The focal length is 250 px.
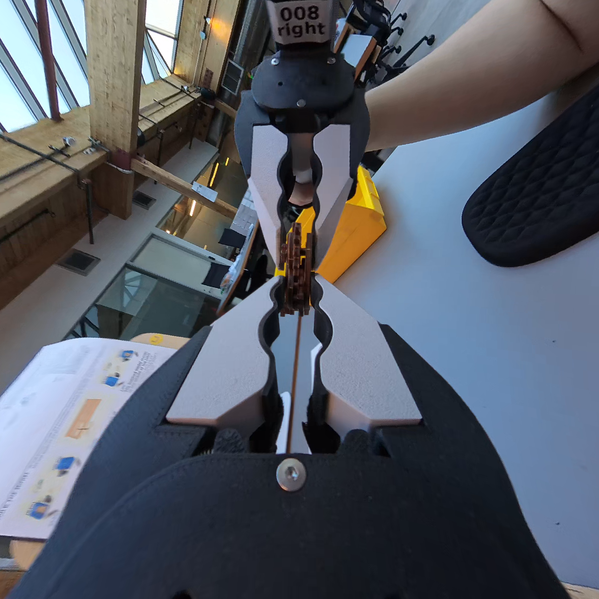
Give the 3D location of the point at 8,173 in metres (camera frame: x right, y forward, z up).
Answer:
(-3.342, 2.887, 1.443)

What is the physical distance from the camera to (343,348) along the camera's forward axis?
0.085 m

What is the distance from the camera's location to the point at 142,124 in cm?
469.0

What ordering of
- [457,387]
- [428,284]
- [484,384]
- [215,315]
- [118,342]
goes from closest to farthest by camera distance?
[484,384] → [457,387] → [428,284] → [118,342] → [215,315]

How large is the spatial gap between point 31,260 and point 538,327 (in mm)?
5414

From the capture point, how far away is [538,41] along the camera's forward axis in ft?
0.739

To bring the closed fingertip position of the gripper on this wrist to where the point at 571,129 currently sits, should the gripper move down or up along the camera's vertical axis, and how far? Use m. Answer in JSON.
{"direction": "up", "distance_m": 0.140}

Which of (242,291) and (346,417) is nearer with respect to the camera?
(346,417)

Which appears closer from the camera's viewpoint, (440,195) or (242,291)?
(440,195)

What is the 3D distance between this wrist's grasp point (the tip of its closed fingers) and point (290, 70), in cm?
15.0

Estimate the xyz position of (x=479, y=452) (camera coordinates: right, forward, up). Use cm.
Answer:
(4.1, 5.7, -3.5)

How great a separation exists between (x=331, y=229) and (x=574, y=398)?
0.206m

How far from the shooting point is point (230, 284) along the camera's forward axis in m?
2.610

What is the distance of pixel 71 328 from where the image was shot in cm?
354.1

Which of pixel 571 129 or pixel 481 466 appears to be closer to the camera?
pixel 481 466

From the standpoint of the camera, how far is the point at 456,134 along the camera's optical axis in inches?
15.56

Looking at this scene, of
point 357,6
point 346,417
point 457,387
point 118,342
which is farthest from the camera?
point 357,6

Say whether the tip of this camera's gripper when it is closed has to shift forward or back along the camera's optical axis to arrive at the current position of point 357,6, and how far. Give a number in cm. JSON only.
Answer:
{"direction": "forward", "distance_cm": 201.3}

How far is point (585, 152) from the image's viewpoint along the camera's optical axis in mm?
212

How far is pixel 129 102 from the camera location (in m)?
3.566

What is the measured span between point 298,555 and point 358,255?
498 millimetres

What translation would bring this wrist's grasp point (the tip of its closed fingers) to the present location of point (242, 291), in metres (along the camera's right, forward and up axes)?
(-0.629, 2.612, 0.073)

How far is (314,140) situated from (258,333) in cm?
14.5

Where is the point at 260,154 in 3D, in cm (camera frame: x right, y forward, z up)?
(-2.6, 16.9, 9.8)

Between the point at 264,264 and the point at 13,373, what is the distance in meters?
3.230

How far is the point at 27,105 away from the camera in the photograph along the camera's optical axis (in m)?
3.586

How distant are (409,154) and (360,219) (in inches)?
7.56
